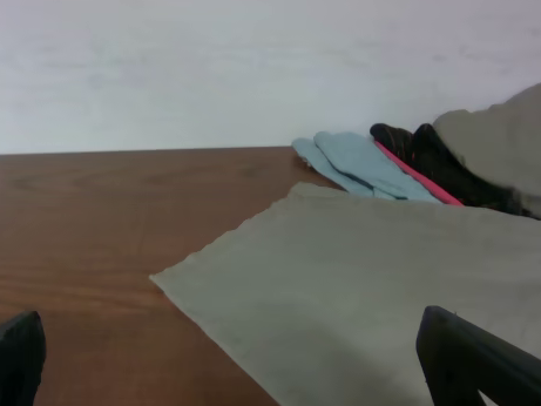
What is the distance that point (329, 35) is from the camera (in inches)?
20.54

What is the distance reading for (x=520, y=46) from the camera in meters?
0.542

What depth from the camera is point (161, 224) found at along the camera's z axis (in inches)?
16.60

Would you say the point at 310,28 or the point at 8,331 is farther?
the point at 310,28

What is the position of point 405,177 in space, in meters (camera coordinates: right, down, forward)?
(0.157, -0.030, 0.467)

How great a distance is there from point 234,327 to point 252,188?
0.740 ft

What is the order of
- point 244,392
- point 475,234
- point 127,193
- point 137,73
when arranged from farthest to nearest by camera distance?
point 137,73, point 127,193, point 475,234, point 244,392

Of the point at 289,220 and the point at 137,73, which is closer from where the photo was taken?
the point at 289,220

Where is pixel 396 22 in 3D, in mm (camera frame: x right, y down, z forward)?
(163, -237, 518)

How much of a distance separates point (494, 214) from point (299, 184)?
212mm

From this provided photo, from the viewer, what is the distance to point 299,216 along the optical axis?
436mm

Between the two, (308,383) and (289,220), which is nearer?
(308,383)

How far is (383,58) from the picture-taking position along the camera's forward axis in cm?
54.1

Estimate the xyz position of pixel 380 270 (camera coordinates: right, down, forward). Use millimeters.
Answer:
(100, 62, 363)

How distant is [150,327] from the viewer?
29.9cm

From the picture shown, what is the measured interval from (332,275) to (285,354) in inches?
3.85

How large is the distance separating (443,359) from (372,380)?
0.661 ft

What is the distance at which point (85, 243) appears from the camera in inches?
15.40

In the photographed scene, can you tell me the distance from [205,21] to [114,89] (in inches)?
6.62

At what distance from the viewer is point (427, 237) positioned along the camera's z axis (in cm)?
40.2

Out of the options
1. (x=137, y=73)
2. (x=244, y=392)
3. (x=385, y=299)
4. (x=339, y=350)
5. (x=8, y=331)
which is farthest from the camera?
(x=137, y=73)

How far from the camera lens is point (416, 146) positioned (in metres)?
0.530
